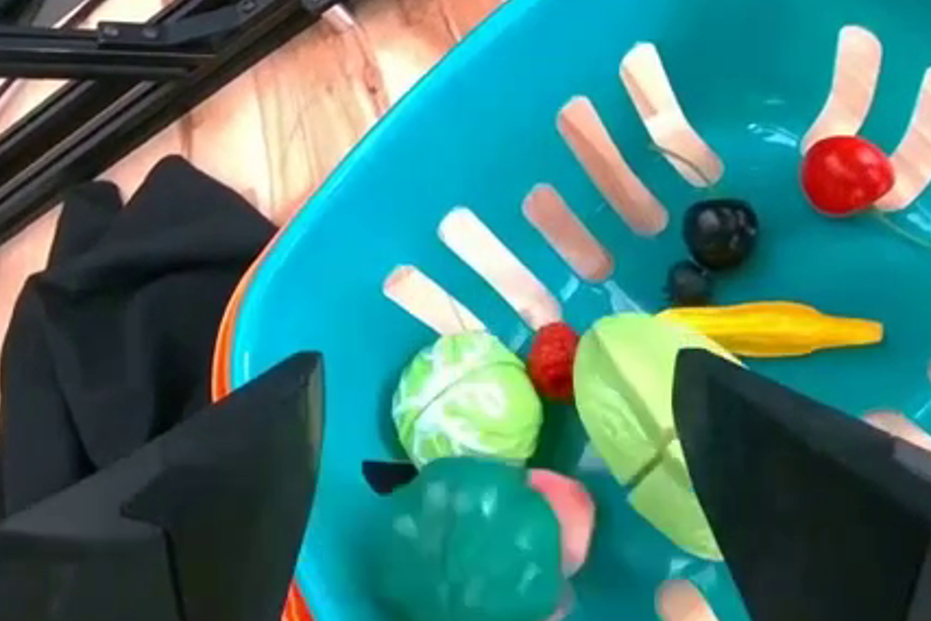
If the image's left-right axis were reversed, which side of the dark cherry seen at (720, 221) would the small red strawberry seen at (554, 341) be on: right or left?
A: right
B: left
A
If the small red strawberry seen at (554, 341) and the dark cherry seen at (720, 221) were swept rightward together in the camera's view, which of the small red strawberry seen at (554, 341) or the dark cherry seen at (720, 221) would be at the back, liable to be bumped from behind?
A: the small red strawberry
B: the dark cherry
A
